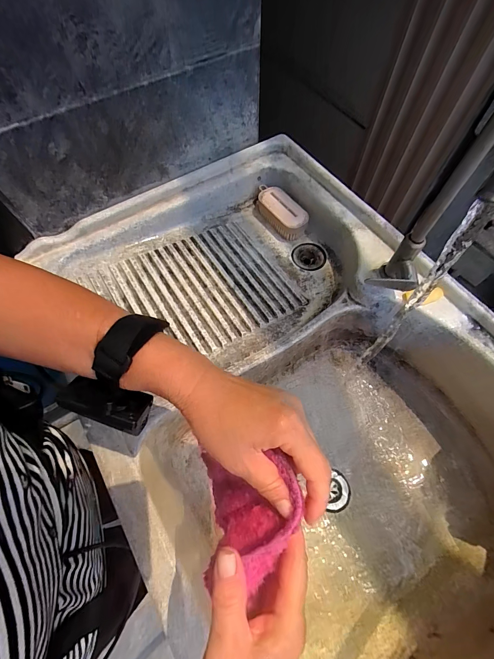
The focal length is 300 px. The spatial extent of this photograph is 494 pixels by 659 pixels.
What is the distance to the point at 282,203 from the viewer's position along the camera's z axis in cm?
60.4

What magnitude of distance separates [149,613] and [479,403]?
109.7cm

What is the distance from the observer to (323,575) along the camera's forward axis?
18.63 inches

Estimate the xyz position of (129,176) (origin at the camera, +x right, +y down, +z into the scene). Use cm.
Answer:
(-20.5, -26.6, 51.8)

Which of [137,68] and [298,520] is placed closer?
[298,520]

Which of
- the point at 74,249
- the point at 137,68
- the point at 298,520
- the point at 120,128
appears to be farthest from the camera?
the point at 74,249

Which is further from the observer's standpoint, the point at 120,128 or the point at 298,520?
the point at 120,128

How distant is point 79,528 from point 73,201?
476mm

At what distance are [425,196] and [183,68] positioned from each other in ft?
1.291

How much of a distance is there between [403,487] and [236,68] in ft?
2.484

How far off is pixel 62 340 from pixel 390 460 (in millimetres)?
562

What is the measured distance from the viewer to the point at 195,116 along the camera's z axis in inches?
19.81

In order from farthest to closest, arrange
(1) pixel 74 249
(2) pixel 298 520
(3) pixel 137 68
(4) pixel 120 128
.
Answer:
(1) pixel 74 249 > (4) pixel 120 128 > (3) pixel 137 68 > (2) pixel 298 520

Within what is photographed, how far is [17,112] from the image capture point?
0.379 meters

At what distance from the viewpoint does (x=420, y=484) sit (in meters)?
0.523

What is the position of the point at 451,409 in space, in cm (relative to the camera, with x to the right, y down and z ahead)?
(36.7, 14.4, 53.4)

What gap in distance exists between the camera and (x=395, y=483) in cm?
52.8

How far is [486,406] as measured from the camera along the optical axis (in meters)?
0.478

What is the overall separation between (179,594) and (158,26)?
673mm

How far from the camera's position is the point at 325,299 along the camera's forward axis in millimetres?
557

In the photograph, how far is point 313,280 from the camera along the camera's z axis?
1.889 ft

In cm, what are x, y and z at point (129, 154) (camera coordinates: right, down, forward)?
(-19.5, -28.9, 49.1)

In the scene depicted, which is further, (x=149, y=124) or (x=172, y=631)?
(x=149, y=124)
